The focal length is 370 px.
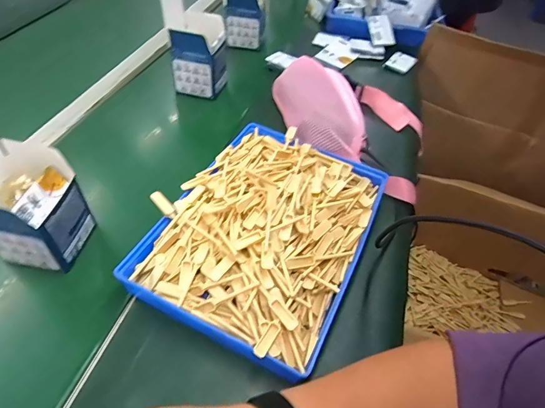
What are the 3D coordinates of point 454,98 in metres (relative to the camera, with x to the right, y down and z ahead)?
(0.462, -0.268, 0.943)

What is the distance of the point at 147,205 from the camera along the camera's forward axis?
56.62 inches

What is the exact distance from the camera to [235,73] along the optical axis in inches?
35.85

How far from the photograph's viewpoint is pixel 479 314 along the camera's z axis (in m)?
0.90

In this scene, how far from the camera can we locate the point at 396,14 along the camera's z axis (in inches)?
34.36

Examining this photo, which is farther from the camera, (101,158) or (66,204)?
(101,158)

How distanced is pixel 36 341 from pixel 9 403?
0.254ft

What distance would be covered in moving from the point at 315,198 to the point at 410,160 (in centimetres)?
27.5

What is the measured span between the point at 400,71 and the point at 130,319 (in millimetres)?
727

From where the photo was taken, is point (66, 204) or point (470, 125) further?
point (470, 125)

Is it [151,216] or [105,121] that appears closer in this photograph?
[105,121]

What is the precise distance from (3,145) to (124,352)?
10.64 inches

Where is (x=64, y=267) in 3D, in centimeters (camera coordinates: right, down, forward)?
(-25.3, 7.8, 45.0)

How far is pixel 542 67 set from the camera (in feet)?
2.60

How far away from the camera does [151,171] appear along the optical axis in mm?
1384

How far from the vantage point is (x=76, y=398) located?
0.37 meters

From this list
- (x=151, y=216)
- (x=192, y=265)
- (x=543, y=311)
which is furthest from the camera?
(x=151, y=216)

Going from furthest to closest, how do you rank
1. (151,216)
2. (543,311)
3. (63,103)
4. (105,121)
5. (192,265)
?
(151,216) > (105,121) > (543,311) > (63,103) > (192,265)

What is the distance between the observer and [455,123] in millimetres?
974

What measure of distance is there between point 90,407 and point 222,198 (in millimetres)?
258

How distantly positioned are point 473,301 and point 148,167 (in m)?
1.13

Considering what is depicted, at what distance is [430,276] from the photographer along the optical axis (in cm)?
92.9

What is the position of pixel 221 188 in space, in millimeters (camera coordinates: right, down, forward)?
(-64, -19, 465)
